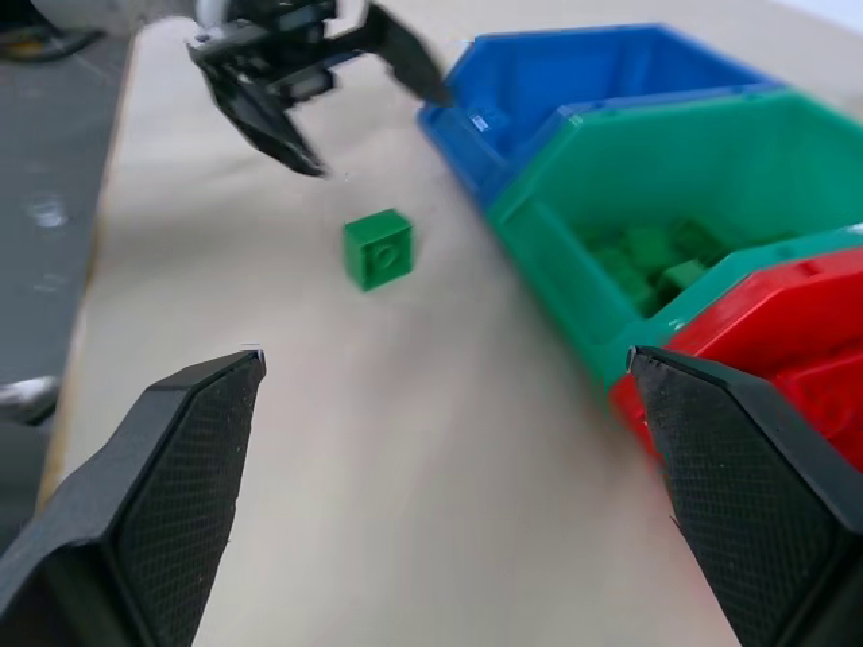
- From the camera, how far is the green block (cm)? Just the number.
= 27.4
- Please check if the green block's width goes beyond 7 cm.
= no
